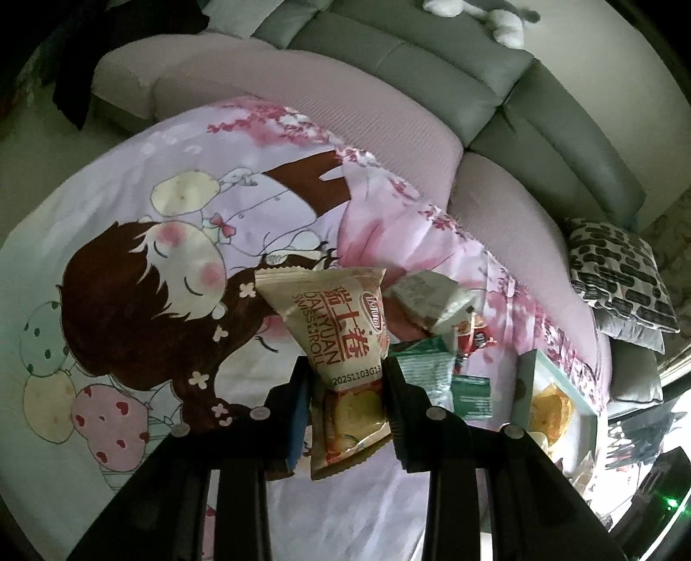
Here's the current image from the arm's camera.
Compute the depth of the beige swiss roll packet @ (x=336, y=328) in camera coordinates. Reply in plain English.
About 4.0 in.
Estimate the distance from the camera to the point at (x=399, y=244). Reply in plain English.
Depth: 11.1 in.
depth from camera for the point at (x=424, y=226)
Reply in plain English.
12.4 in from the camera.
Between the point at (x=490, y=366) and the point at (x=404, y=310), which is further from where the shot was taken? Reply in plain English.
That would be the point at (x=490, y=366).
